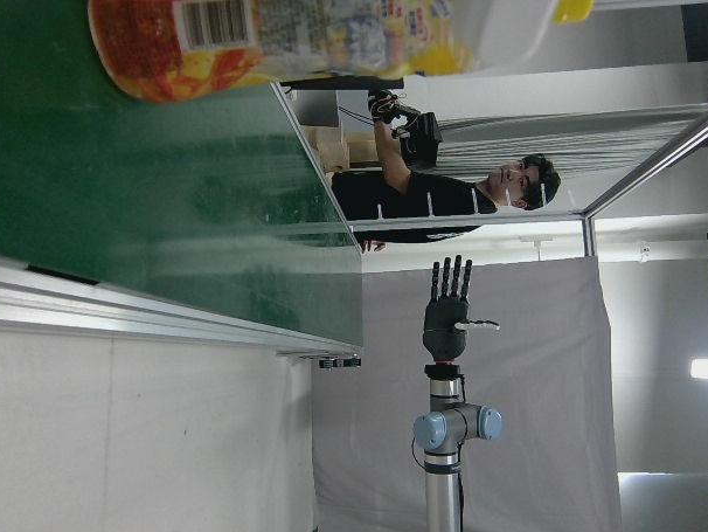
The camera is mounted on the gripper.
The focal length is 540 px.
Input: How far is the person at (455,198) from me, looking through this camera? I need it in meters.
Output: 2.059m
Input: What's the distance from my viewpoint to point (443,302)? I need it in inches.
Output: 54.3in
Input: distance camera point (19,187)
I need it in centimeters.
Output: 19.2cm
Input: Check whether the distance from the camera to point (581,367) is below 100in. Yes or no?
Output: Yes
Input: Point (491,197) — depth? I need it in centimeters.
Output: 208.7cm
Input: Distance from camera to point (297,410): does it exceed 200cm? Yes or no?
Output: No
